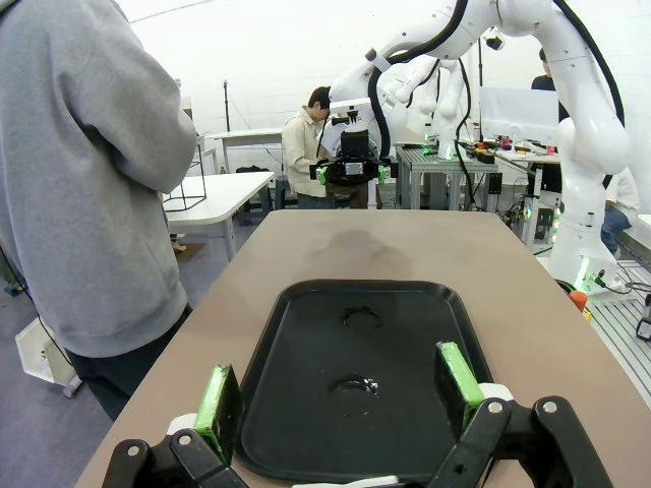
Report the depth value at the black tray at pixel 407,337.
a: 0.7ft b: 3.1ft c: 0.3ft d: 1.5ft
d
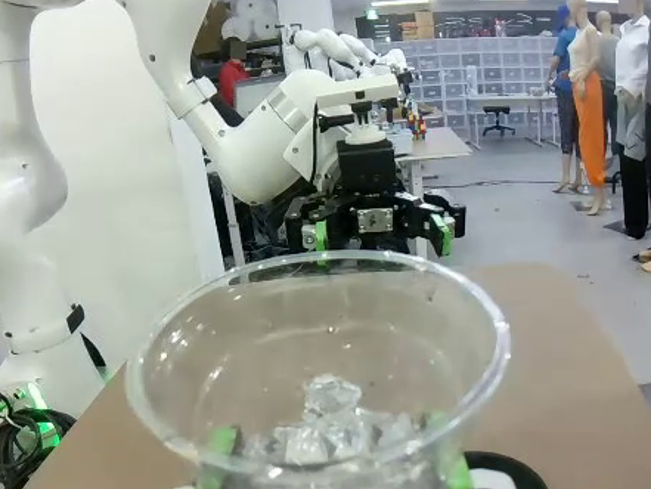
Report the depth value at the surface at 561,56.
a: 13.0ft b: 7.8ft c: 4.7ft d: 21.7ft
a
